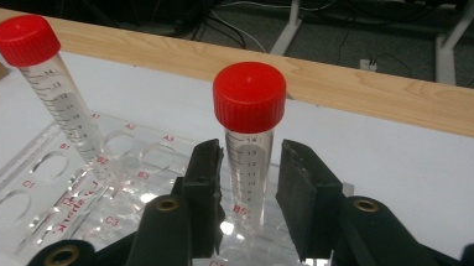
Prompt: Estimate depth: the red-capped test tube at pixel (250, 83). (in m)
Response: 0.07 meters

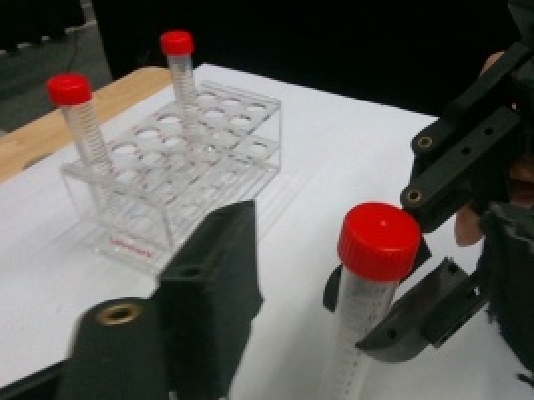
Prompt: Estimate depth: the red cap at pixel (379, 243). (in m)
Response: 0.11 meters

